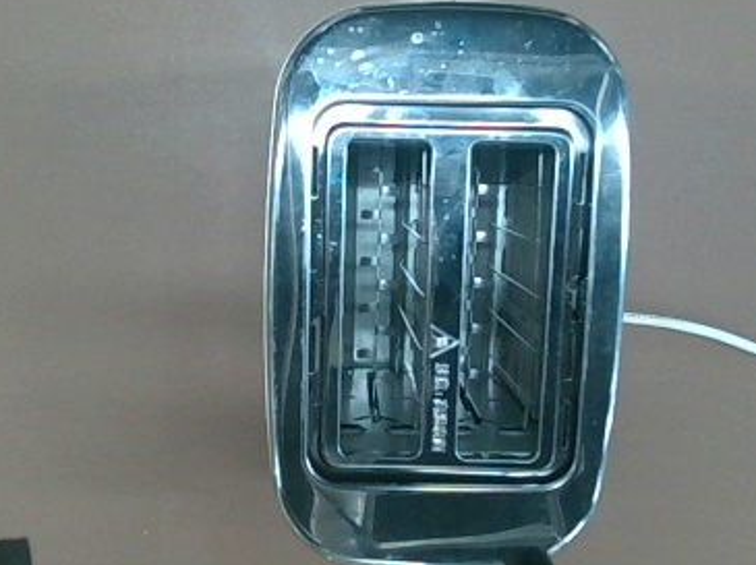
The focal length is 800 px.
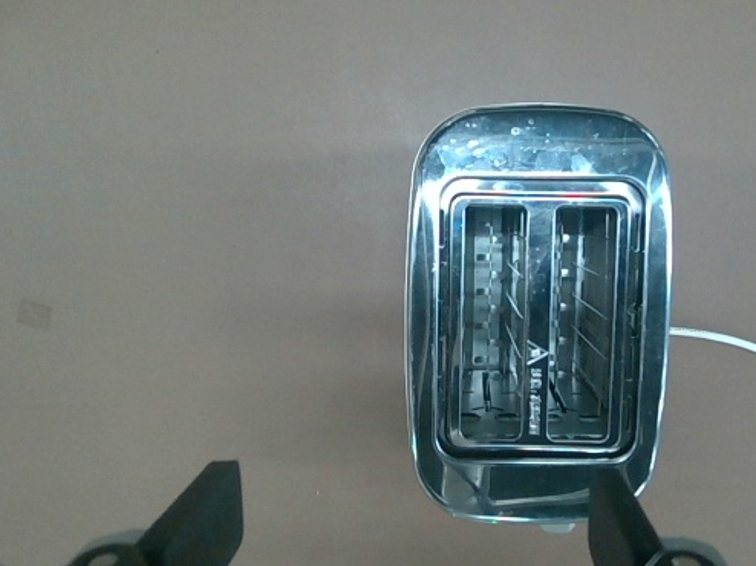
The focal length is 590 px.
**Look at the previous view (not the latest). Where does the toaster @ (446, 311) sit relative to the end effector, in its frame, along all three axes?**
Right 6.4 cm / up 2.1 cm / forward 18.8 cm

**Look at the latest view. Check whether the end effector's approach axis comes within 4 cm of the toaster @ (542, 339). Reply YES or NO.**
NO

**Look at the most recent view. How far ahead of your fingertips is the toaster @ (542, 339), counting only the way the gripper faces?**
Roughly 18.6 cm

